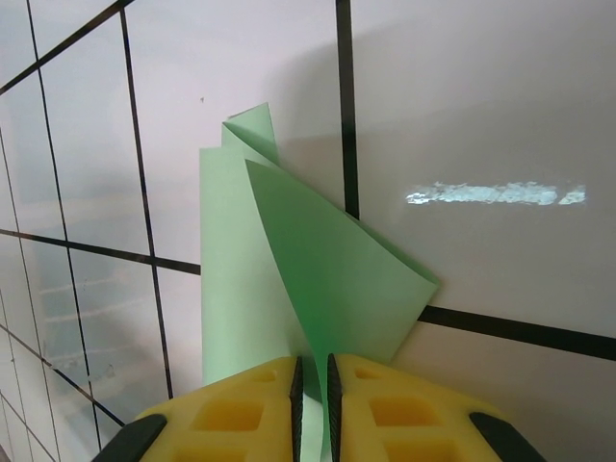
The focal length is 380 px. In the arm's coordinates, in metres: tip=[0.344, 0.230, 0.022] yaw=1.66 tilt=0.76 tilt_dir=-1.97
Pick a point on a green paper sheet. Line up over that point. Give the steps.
Green paper sheet: at (300, 281)
Going straight down, the gripper lands at: (326, 369)
Offset right in the image ≈ -0.007 m
Offset up in the image ≈ 0.022 m
Image right, in the arm's axes = (cos(yaw), sin(yaw)) = (cos(1.66), sin(1.66)) = (-0.089, 0.996)
Image up, in the arm's axes = (-sin(yaw), cos(yaw)) = (-0.996, -0.089)
Move = offset right × image right + offset up × image up = -0.007 × (-0.089, 0.996) + 0.022 × (-0.996, -0.089) = (-0.021, -0.009) m
Goal = tip + move = (0.344, 0.230) + (-0.021, -0.009) = (0.323, 0.221) m
Distance to move = √((-0.021)² + (-0.009)²) = 0.023 m
Lined up before the move (within 0.02 m)? 0.023 ≥ 0.02, so no
